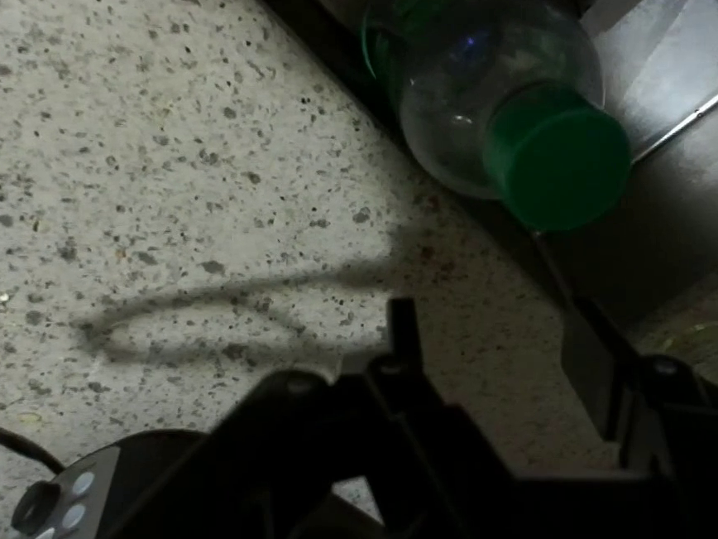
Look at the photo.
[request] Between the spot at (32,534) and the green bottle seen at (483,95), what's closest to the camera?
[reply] the green bottle seen at (483,95)
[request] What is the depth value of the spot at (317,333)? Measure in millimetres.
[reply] 345 millimetres
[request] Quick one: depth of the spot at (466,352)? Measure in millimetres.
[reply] 364 millimetres
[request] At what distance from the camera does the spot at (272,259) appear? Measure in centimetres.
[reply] 31 centimetres
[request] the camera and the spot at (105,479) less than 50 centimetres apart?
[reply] yes
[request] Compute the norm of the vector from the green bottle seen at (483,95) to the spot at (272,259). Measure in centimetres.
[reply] 16 centimetres
